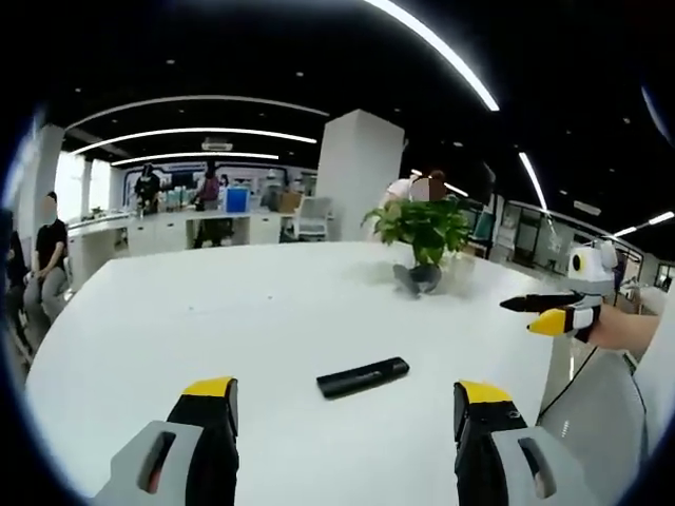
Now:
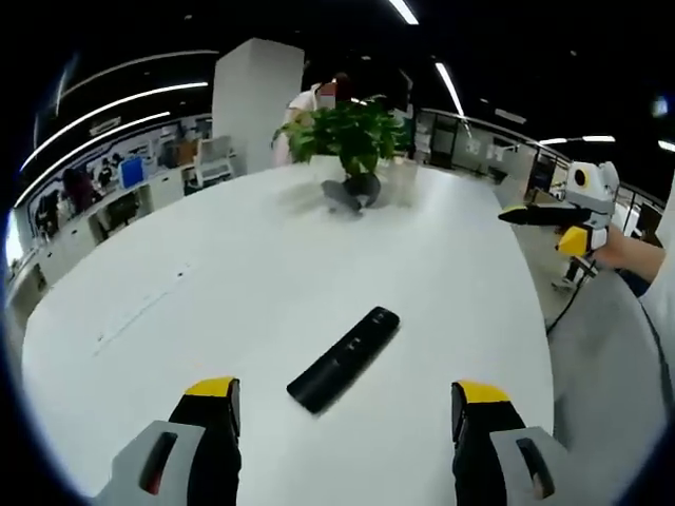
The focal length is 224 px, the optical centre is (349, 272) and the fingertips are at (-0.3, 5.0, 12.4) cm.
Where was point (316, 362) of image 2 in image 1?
[343, 372]
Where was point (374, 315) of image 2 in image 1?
[393, 362]
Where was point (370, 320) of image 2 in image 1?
[389, 364]
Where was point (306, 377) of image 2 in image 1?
[333, 378]
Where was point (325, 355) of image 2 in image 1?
[351, 371]
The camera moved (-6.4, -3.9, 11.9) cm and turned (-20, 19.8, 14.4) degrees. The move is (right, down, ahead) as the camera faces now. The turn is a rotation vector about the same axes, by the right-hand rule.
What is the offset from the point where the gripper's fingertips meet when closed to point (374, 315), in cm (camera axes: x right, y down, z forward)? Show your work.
In image 1: (393, 362)
Lens distortion: too large to triangulate
Depth ≈ 25.6 cm
Right of the camera ≈ 2.9 cm
Down from the camera ≈ 5.1 cm
From the fingertips = (right, down, depth) - fingertips = (2.9, 5.1, 25.6) - (-0.3, 5.0, 12.4) = (3.2, 0.1, 13.2) cm
Between the fingers? no
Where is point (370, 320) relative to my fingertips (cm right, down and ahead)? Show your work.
In image 1: (389, 364)
Lens distortion: too large to triangulate
Depth ≈ 24.8 cm
Right of the camera ≈ 2.4 cm
Down from the camera ≈ 5.5 cm
From the fingertips = (right, down, depth) - fingertips = (2.4, 5.5, 24.8) - (-0.3, 5.0, 12.4) = (2.7, 0.5, 12.4) cm
Between the fingers? no
